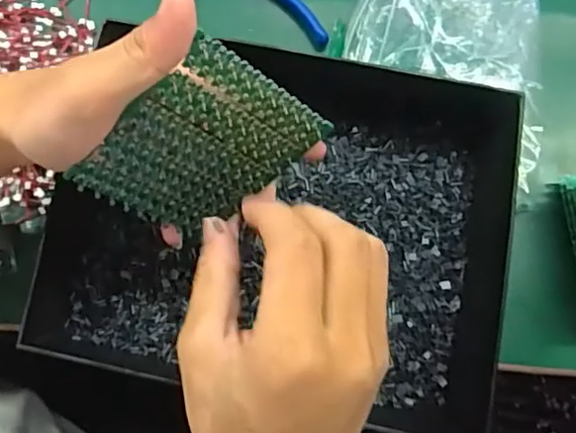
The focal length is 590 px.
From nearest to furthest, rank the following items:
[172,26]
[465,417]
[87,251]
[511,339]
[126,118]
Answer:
[172,26] → [126,118] → [87,251] → [511,339] → [465,417]

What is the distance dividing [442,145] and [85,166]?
0.22 meters

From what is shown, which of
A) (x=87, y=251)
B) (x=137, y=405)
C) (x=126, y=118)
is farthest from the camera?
(x=137, y=405)

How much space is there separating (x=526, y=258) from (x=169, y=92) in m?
0.28

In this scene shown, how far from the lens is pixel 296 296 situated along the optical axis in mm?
206

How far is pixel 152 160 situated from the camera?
0.816ft

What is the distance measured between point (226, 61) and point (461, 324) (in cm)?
21.6

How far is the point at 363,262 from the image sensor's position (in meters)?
0.22

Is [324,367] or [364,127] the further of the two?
[364,127]

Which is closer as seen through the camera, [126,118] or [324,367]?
[324,367]

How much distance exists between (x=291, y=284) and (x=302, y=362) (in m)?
0.03

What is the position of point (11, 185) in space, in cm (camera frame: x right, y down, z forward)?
(-17.9, -2.0, 36.5)

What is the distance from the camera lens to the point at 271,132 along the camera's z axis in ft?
0.84

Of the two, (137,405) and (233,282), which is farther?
(137,405)

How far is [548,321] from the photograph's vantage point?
39.1cm

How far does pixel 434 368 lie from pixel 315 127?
17.0cm

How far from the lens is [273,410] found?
20.9 cm

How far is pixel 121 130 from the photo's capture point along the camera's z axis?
23.4 centimetres

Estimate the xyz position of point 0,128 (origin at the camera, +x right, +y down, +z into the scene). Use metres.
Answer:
(-0.118, -0.036, 0.230)

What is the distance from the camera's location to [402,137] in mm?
361

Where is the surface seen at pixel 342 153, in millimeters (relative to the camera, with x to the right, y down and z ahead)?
(33, -39, 357)

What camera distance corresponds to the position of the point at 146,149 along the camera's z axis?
244 millimetres

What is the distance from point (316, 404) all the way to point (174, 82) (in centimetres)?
12.9
